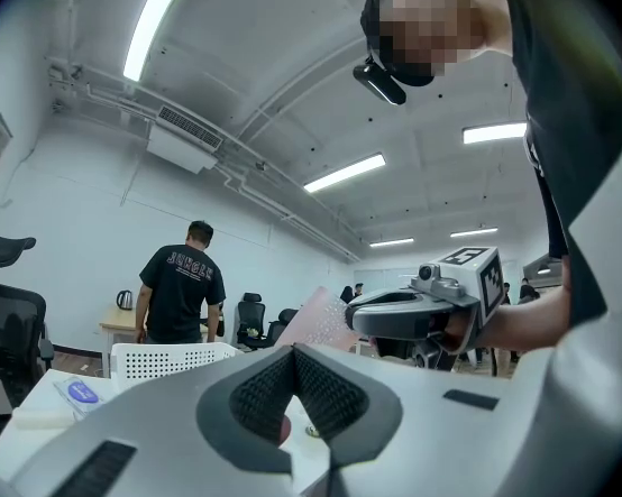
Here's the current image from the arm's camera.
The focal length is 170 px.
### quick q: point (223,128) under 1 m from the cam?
No.

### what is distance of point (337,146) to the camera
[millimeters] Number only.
2789

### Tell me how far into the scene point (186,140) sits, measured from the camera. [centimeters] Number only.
167.9

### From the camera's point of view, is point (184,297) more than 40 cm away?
Yes.

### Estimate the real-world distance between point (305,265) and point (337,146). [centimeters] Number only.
285.3

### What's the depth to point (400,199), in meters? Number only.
4.189

